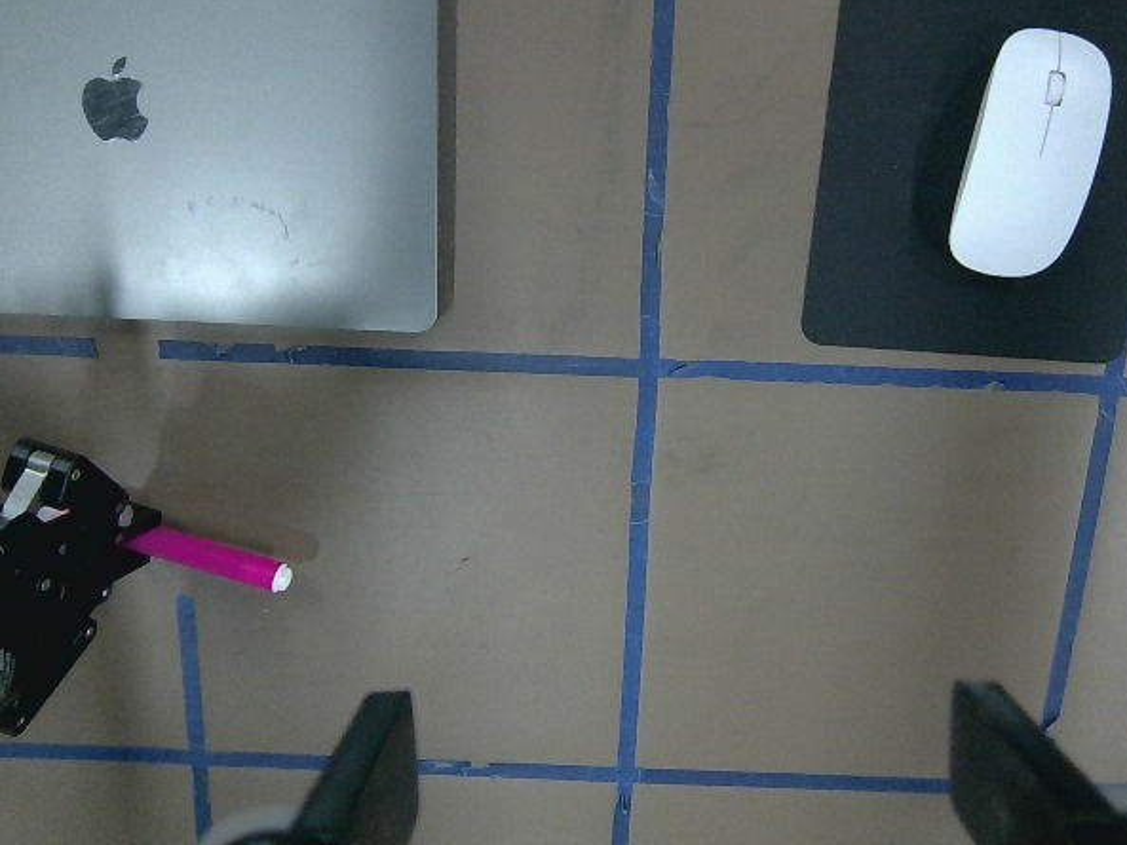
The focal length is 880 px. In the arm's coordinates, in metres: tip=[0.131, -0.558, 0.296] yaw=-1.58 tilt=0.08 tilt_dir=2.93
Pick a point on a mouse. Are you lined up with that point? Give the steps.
Mouse: at (1029, 150)
Going straight down, the gripper lands at: (646, 402)
Error right in the picture ≈ 0.176 m
Error up in the picture ≈ 0.122 m
Picture right, in the arm's axes = (cos(yaw), sin(yaw)) = (cos(-1.58), sin(-1.58)) = (-0.009, -1.000)
Picture up, in the arm's axes = (-sin(yaw), cos(yaw)) = (1.000, -0.009)
Move = error right × picture right + error up × picture up = 0.176 × (-0.009, -1.000) + 0.122 × (1.000, -0.009) = (0.120, -0.177) m
New position = tip + move = (0.131, -0.558) + (0.120, -0.177) = (0.251, -0.735) m
Distance to move = √(0.120² + (-0.177)²) = 0.214 m
Lined up (within 0.02 m)? 0.214 ≥ 0.02, so no
